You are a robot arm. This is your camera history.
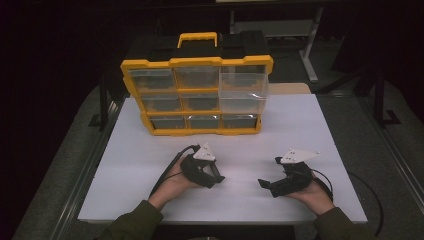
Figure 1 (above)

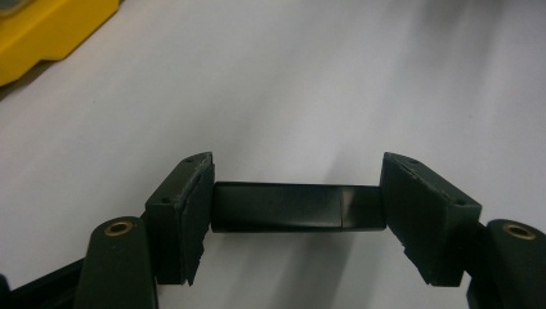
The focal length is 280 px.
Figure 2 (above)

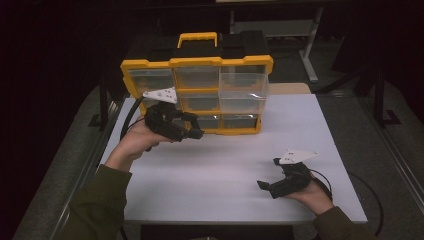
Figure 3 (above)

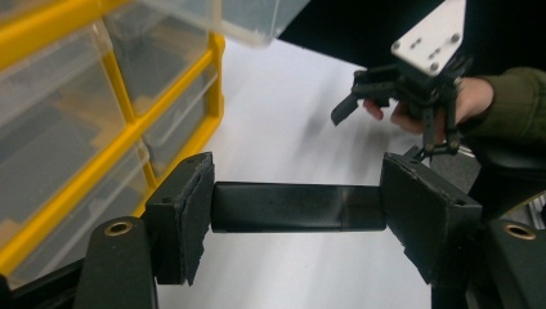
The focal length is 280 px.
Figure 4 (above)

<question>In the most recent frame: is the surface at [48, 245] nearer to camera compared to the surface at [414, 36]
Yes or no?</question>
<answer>Yes</answer>
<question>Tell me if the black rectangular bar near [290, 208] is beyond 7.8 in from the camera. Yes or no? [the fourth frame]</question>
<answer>No</answer>
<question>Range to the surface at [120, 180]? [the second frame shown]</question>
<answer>5.1 in</answer>
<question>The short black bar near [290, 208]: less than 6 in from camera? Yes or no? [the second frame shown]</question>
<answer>Yes</answer>
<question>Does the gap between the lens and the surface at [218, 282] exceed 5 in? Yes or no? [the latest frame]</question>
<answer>Yes</answer>
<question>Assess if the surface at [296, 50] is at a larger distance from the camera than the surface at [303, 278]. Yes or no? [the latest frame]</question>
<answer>Yes</answer>
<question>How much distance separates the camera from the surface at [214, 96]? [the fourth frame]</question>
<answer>13.1 in</answer>
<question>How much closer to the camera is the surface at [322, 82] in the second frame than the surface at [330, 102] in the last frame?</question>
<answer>11.5 in</answer>
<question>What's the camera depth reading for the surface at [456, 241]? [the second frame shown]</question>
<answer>2.5 in</answer>
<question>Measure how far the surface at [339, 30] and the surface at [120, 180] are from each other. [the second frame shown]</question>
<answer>6.1 in</answer>
